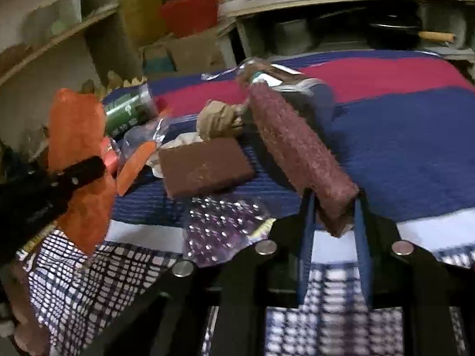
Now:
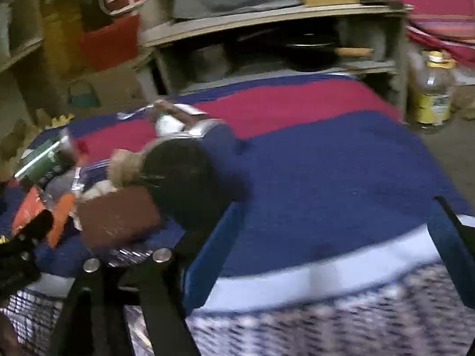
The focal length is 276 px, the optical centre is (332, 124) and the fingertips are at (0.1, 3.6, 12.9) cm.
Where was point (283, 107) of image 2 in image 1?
[380, 77]
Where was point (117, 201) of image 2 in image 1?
[204, 151]
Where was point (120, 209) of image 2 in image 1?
[207, 159]
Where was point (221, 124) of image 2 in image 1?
[322, 84]
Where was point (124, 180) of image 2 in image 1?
[213, 132]
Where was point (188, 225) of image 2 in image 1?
[280, 180]
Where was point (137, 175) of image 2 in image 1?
[229, 126]
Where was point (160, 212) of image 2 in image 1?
[251, 165]
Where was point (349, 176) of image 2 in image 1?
[446, 144]
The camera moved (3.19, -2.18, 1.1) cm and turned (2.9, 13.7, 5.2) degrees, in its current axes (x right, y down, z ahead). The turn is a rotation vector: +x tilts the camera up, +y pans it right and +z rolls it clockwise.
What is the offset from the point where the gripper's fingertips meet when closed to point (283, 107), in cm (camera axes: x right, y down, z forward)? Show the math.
Match in image 1: (380, 77)
Lens distortion: small
Corrected for the turn = (380, 77) rotated by (-2.9, -13.7, -5.2) degrees = (310, 91)
Parallax in x = 310 - 283 = 27 px
Pixels from centre = 310 - 332 = -22 px
Depth = (focal length · move right - pixels from centre · move ahead) / parallax = (276 · 3.19 - (-22) · 1.1) / 27 = (880.44 - (-24.2)) / 27 = 904.64 / 27 = 33.5 cm
Right of the camera = (x - centre x) · depth / focal length = (283 - 332) · 33.5 / 276 = -5.9 cm
Down from the camera = (y - centre y) · depth / focal length = (107 - 124) · 33.5 / 276 = -2.1 cm
Offset = (right, down, depth) - fingertips = (-5.9, -2.1, 33.5) - (0.1, 3.6, 12.9) = (-6.0, -5.7, 20.6) cm
If I closed now, would that point be between the fingertips? no
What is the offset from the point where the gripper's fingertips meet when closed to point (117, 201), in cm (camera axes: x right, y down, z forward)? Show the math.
Match in image 1: (204, 151)
Lens distortion: too large to triangulate
Depth ≈ 19.2 cm
Right of the camera ≈ -20.2 cm
Down from the camera ≈ 7.3 cm
Offset = (right, down, depth) - fingertips = (-20.2, 7.3, 19.2) - (0.1, 3.6, 12.9) = (-20.3, 3.7, 6.3) cm
If I closed now, would that point be between the fingertips? no
